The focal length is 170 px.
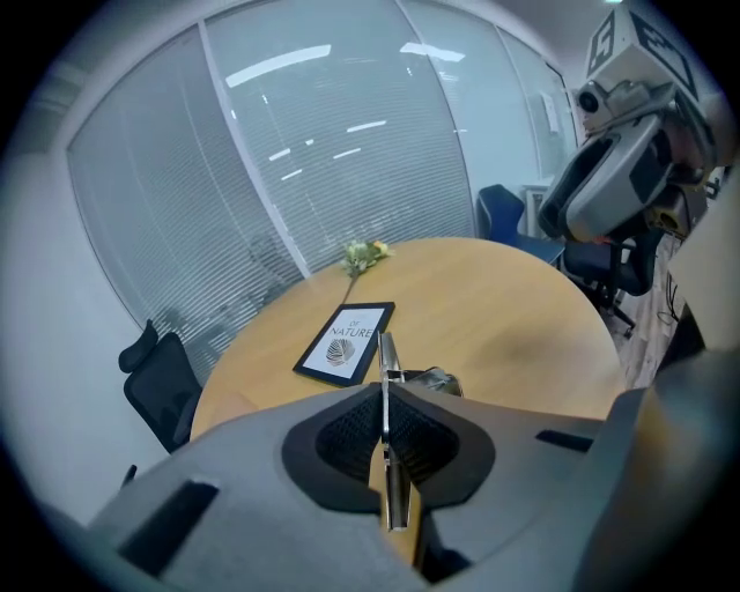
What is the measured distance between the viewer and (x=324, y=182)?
2.201 ft

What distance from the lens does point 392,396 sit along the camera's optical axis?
0.094 meters

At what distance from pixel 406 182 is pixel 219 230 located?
0.920m

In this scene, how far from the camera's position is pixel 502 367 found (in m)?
0.196

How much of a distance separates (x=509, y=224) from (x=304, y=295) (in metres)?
1.358

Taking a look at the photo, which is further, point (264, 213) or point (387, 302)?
point (264, 213)

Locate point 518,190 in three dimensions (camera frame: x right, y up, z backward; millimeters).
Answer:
(1192, 881, -1058)

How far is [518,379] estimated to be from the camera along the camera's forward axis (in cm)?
17.3

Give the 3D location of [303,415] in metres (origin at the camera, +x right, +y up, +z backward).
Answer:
(-0.031, -0.052, -0.065)

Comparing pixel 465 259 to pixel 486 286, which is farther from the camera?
pixel 465 259

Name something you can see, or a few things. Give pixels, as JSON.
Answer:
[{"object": "strip", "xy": [385, 368]}]

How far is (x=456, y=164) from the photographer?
821 mm

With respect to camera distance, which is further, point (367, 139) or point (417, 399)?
point (367, 139)

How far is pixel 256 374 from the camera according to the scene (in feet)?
1.152

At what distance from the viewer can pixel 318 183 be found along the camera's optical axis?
66.5cm

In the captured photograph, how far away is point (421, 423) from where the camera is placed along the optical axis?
6.7 centimetres

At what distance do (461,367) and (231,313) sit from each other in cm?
102.8

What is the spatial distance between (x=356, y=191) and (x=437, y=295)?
0.646 m
